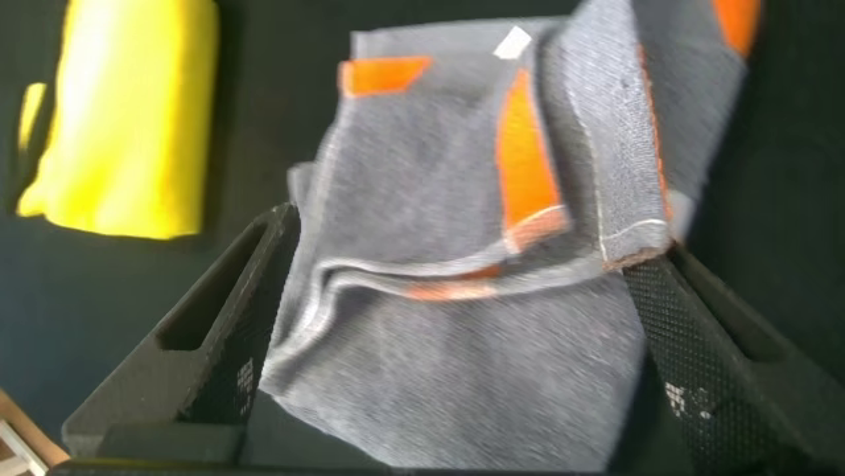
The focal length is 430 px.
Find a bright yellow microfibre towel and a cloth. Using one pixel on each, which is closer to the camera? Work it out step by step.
Bright yellow microfibre towel: pixel (119, 183), depth ≈ 25.5 cm
Cloth: pixel (482, 189), depth ≈ 16.6 cm
Compare the depths: 16.6 < 25.5
Closer to the camera: cloth
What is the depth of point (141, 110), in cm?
24.4
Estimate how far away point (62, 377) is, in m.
0.377
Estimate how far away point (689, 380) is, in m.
0.086
